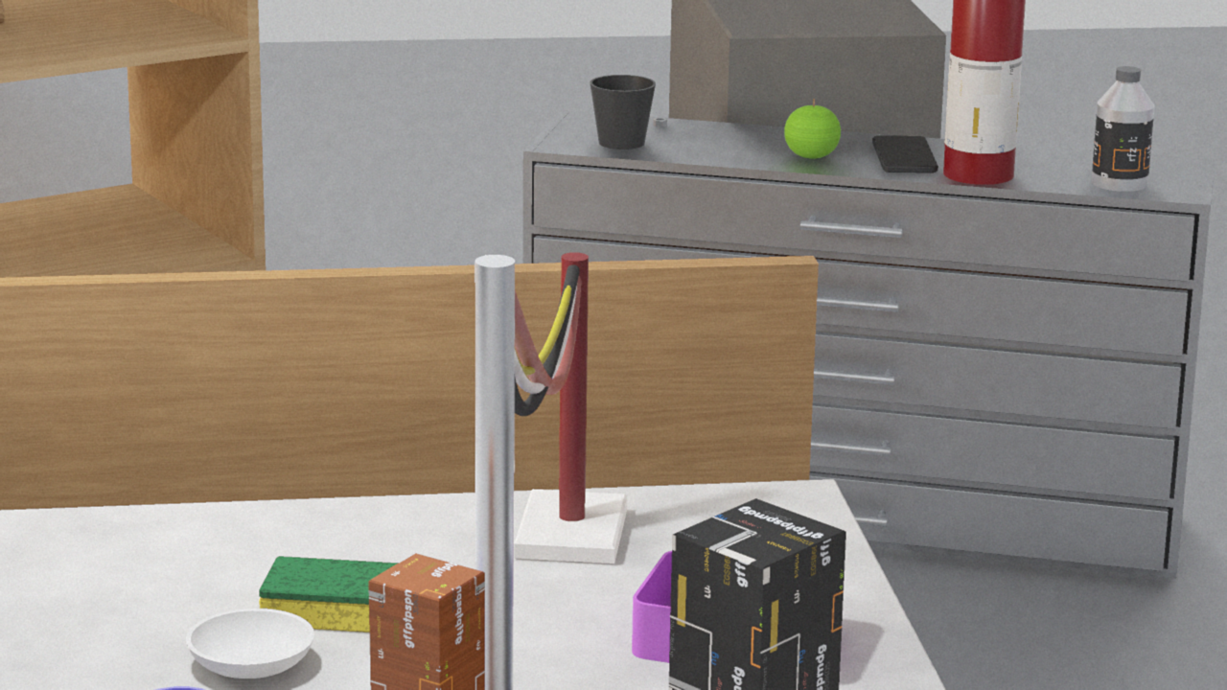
If you measured straight from the surface at 72,365 to the bowl @ 249,642 with a ruler, what would you get? No need to be exact.
Answer: ~41 cm
In this image, which is closer: the surface at 253,666 or the surface at 1103,248?
Answer: Should be the surface at 253,666.
From where this photo was taken, how far away is the sponge @ 322,590? No need to be exact.
Answer: Depth: 187 cm.
how far between the surface at 983,662 and the sponge @ 322,590
No need to be exact.
Answer: Just about 164 cm.
Please tell me the depth of the bowl @ 249,642 as seen from the camera. No need to be exact.
Answer: 184 cm, roughly.
Report the depth value at the surface at 713,486. No need to be exact.
Answer: That's 211 cm.
Do you think the surface at 72,365 or the surface at 853,636 is closer to the camera?
Answer: the surface at 853,636
